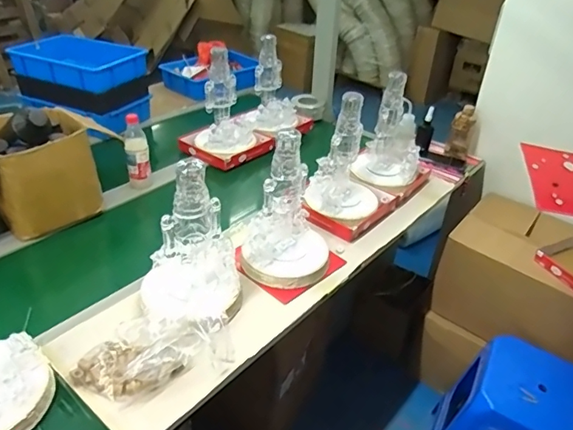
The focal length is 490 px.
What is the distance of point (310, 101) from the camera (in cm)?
195.1

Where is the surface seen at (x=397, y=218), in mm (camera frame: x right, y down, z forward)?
(317, 9, 1390)

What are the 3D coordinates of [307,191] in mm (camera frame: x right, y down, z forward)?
(57, -66, 1354)

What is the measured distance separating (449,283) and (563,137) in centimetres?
60.0

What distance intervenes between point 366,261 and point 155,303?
51.6cm

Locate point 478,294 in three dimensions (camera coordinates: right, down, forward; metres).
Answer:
(0.590, 0.242, 1.497)

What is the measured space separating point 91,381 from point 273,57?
4.003 feet

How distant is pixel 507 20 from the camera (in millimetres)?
1557

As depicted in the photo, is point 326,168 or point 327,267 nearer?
point 327,267

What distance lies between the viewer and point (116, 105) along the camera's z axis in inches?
69.70

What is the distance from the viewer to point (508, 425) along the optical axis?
1.227 metres

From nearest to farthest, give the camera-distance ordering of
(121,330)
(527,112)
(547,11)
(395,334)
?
(121,330) < (547,11) < (527,112) < (395,334)

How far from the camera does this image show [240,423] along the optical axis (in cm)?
122.0

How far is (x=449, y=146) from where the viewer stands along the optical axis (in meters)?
1.741

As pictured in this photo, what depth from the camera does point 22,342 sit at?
0.831 metres

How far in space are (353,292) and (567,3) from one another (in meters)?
1.174

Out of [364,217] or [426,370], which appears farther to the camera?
[426,370]

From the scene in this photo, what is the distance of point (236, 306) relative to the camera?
1033mm

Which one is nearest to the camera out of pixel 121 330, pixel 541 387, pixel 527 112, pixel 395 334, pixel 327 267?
pixel 121 330

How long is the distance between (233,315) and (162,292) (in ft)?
0.522

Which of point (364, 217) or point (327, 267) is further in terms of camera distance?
point (364, 217)

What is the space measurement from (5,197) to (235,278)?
1.872ft

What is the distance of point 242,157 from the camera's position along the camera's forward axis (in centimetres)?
157.3
